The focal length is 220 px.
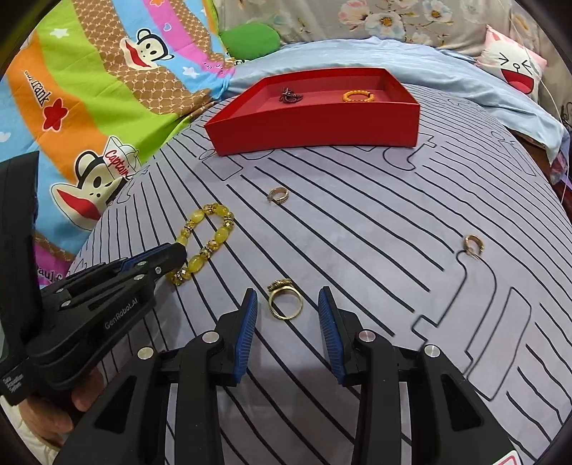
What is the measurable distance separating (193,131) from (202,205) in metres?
0.255

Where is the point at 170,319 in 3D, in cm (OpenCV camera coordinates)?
(-8.6, 5.8, 13.9)

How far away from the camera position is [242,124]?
216 mm

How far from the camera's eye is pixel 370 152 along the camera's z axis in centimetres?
20.1

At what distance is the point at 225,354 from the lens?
72mm

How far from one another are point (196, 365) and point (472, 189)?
23.4cm

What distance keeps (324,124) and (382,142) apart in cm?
6.4

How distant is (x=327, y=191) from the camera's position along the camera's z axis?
182mm

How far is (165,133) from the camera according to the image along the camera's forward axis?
41.7cm

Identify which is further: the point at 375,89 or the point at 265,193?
the point at 375,89

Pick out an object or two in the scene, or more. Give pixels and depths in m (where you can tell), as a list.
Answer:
- red tray (322, 122): 0.197 m
- gold ring (285, 303)

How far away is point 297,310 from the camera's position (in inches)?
4.95

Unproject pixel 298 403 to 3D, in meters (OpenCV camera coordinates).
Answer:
(0.006, 0.084, 0.092)

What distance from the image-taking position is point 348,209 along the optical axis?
6.47 inches

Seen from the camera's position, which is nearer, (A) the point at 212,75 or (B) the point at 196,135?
(B) the point at 196,135

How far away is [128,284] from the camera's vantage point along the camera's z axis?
94 millimetres

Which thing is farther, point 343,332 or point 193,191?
point 193,191

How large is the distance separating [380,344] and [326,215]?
0.370 feet
